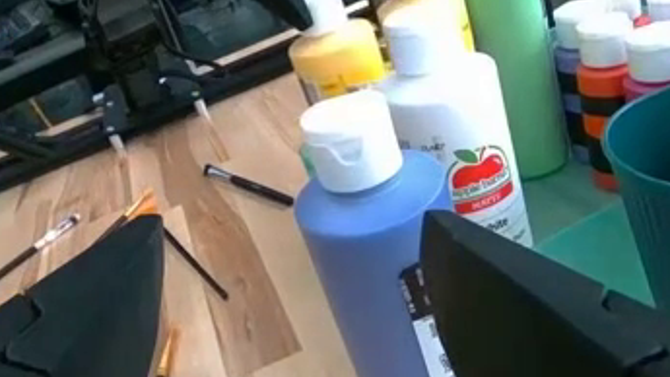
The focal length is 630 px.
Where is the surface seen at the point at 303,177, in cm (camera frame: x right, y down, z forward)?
(-2.7, -0.9, 51.7)

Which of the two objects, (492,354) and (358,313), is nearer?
(492,354)

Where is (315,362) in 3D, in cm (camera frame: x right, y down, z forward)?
(-1.2, 9.1, 34.5)

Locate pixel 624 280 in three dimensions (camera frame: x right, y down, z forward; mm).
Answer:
(140, 44, 339)

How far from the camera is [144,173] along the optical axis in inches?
24.39

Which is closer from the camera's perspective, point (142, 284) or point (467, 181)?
point (142, 284)

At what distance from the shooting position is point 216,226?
49.2 centimetres

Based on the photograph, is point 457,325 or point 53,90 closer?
point 457,325

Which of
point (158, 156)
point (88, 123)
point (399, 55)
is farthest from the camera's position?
point (88, 123)

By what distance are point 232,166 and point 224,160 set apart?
0.022 m

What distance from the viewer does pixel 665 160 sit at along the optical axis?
0.913ft

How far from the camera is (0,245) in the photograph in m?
0.577

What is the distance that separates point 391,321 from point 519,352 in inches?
4.89

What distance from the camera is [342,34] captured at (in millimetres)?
345

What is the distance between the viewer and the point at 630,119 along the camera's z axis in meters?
0.265

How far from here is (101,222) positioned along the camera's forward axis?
0.553 m

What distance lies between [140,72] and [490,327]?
68.7 cm

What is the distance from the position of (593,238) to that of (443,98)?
168 mm

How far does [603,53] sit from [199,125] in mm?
448

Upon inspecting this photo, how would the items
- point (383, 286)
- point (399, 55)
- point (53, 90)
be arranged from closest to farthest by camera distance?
1. point (383, 286)
2. point (399, 55)
3. point (53, 90)

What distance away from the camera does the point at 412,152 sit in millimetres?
211

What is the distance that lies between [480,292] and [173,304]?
14.17 inches

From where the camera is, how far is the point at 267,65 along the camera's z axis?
30.29 inches
